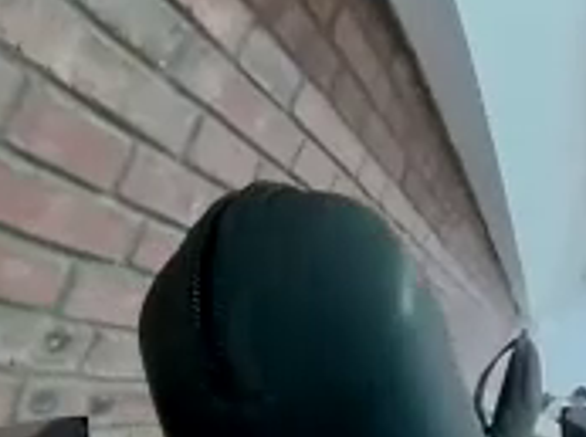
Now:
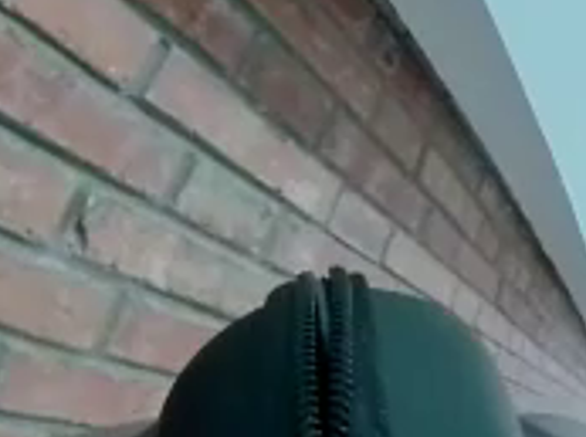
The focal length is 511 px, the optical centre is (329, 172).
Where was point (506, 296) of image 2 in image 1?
[412, 181]
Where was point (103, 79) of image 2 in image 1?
out of view
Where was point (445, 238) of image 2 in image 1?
[354, 103]
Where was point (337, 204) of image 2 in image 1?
[247, 38]
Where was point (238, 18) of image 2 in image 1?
out of view
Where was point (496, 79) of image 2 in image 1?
out of view
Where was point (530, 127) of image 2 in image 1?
out of view
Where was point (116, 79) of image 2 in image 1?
out of view
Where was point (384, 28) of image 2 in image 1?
out of view
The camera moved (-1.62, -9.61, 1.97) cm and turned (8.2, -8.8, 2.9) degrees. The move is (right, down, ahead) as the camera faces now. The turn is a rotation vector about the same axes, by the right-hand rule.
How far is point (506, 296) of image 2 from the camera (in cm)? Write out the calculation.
Match in image 1: (412, 181)
Lens distortion: too large to triangulate
Depth ≈ 96.7 cm
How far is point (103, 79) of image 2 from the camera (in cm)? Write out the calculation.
Match in image 1: out of view, so can't triangulate
Depth ≈ 32.2 cm
